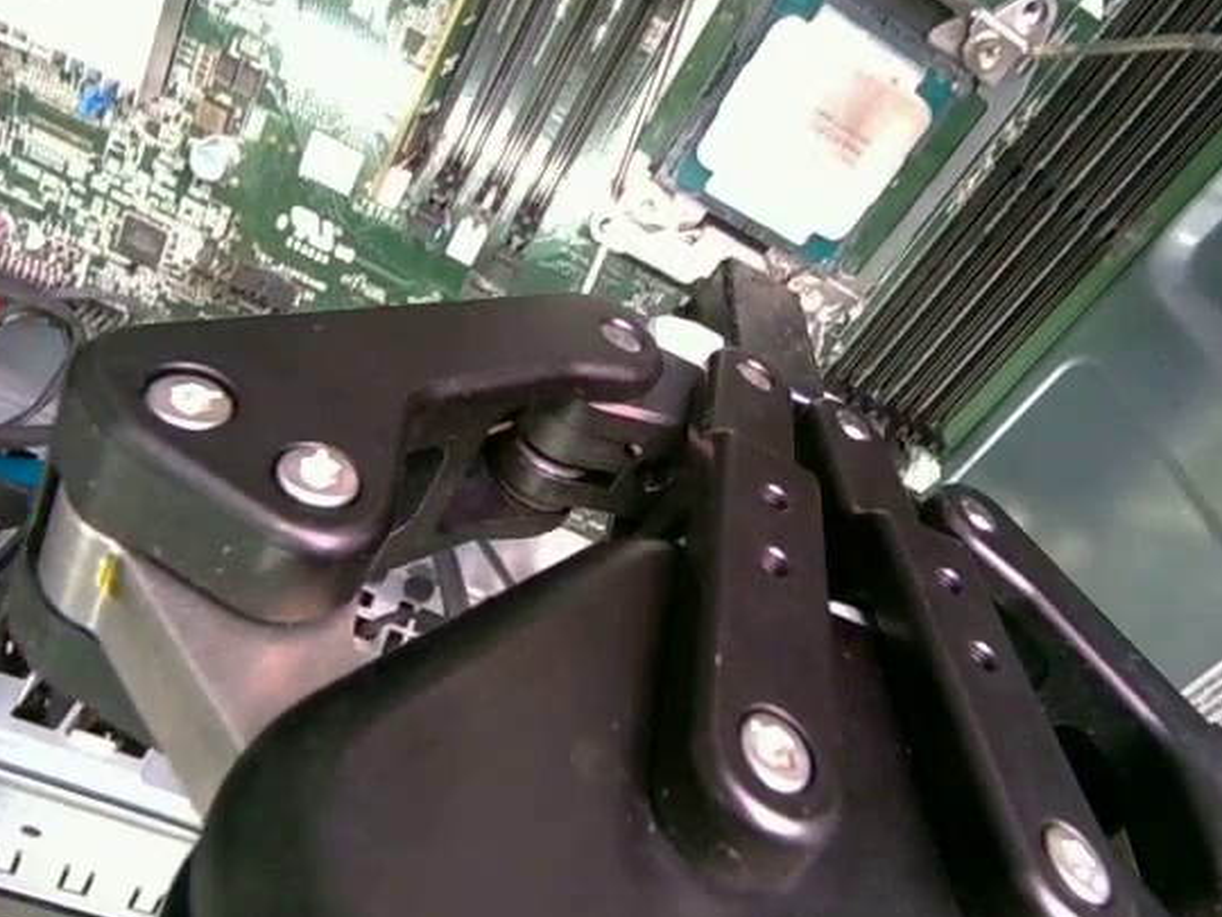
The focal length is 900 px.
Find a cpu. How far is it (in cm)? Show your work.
Pixel: (815, 125)
Endpoints: (753, 219), (877, 38)
Apparent size = sqrt((877 - 753)^2 + (219 - 38)^2) = 219 px
True size ≈ 4.9 cm
Depth = focal length * true size / apparent size = 900 * 4.9 / 219 = 20.1 cm
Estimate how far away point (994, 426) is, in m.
0.251
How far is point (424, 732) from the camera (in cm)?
6.1
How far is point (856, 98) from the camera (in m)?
0.202
